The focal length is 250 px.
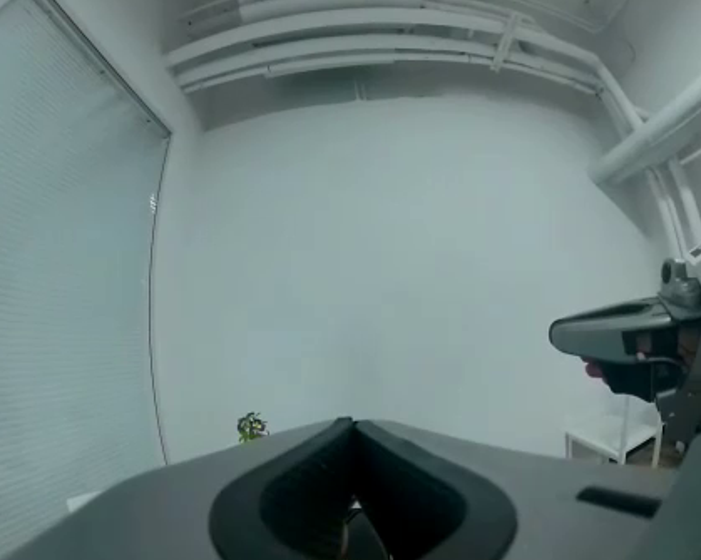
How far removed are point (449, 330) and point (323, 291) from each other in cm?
67.7

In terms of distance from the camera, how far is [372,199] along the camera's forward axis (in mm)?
1395

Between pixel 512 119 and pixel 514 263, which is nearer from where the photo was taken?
pixel 514 263

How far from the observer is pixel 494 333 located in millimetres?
1207

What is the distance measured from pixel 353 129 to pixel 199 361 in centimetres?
168.2

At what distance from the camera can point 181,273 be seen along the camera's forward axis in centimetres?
126.7

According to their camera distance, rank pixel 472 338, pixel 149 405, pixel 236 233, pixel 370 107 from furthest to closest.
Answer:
1. pixel 370 107
2. pixel 236 233
3. pixel 472 338
4. pixel 149 405

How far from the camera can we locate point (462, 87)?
1.592m

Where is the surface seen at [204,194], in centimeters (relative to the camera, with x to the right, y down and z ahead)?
(-92.4, -55.8, 145.4)

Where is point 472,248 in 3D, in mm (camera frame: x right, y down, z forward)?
(673, -183, 1312)

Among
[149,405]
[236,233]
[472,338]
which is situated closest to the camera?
[149,405]

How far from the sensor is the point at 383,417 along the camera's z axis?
44.83 inches

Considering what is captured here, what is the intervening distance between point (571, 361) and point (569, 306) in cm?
32.8

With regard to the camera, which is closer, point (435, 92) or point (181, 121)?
point (181, 121)

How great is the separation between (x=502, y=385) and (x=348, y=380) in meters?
0.822

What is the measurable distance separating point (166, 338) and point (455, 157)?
1.927 m

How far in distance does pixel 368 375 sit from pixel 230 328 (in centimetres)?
77.6

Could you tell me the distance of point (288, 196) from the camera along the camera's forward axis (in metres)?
1.421

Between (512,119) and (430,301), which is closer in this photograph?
(430,301)

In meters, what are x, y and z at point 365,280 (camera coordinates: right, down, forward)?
(0.077, -0.001, 1.294)

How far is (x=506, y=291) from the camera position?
4.110 feet

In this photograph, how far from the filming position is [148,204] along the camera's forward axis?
1.065 metres

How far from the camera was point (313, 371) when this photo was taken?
3.942ft
